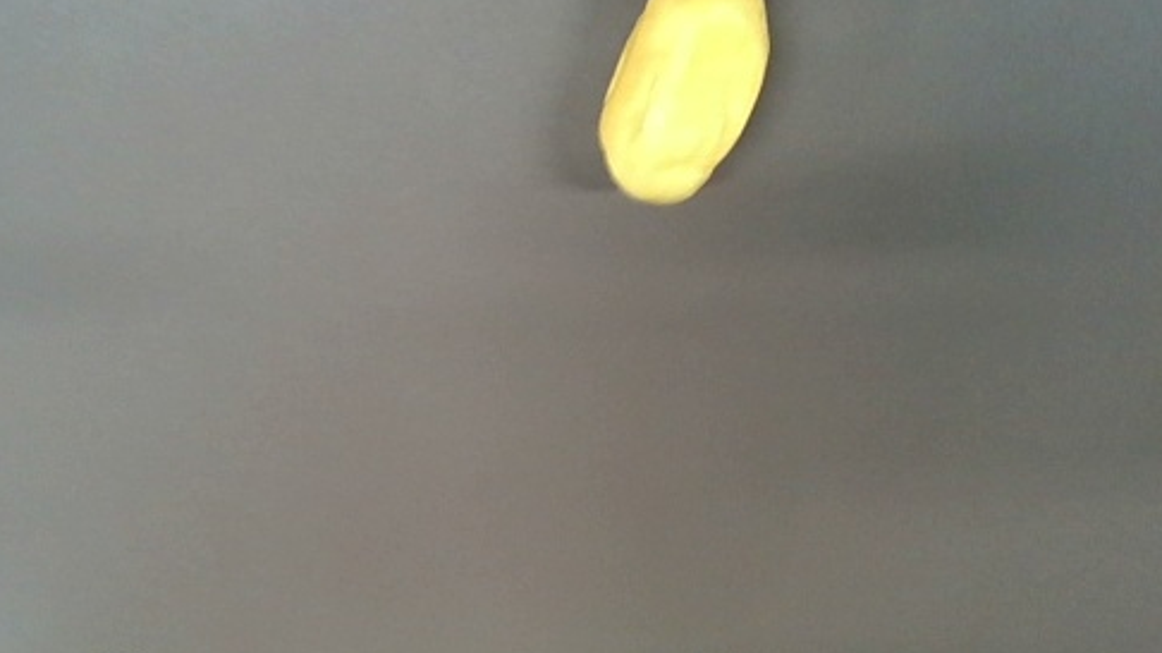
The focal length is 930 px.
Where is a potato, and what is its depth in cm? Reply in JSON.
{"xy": [689, 77], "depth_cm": 33.2}
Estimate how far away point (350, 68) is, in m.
0.396
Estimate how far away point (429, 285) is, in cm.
43.9
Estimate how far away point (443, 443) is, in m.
0.478
